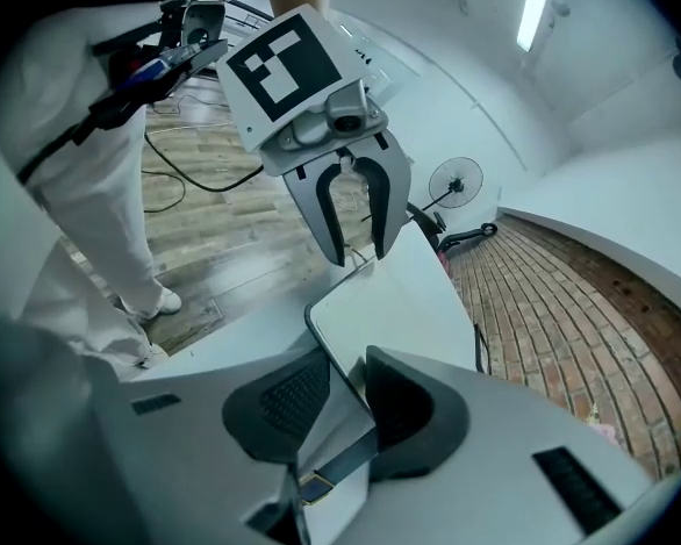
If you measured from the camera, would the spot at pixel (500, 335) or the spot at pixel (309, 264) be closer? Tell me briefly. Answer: Going with the spot at pixel (500, 335).
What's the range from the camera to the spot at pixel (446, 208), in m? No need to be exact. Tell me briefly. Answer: The depth is 2.44m.
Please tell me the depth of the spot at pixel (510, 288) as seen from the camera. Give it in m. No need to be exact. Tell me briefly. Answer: Estimated at 0.76m.
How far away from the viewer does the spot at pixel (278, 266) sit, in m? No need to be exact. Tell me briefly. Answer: Roughly 1.05m from the viewpoint.
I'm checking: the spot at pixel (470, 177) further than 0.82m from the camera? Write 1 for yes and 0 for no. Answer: 1
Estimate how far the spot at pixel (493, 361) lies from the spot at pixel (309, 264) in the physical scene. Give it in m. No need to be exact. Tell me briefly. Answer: I'd say 1.15m.
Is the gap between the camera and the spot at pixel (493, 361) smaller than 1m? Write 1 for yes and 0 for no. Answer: 1
